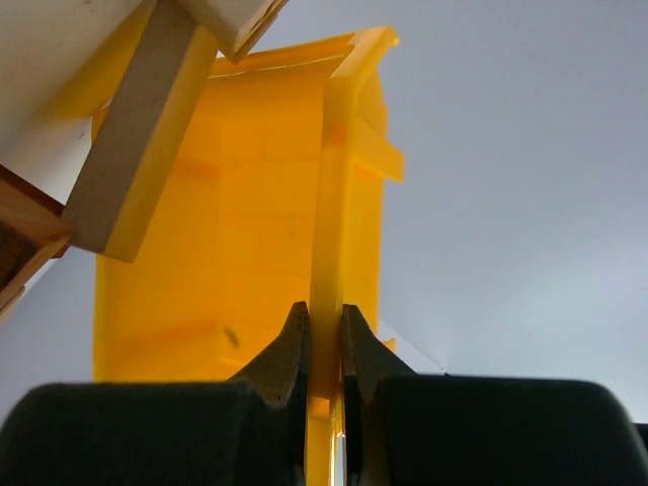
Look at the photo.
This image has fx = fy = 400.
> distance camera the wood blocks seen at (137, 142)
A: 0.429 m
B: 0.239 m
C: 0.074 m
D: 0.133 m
D: 0.133 m
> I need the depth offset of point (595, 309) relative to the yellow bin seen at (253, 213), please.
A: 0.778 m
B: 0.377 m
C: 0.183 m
B: 0.377 m
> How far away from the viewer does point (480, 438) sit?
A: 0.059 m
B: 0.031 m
B: 0.031 m
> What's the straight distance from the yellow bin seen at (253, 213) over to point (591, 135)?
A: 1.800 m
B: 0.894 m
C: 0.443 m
C: 0.443 m
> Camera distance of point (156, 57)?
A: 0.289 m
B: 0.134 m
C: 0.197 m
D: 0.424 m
B: 0.134 m
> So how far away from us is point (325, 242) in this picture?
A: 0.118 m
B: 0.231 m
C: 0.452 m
A: 0.118 m
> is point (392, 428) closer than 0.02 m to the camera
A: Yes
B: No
B: No
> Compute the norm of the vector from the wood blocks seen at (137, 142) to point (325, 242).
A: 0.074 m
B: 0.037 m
A: 0.074 m
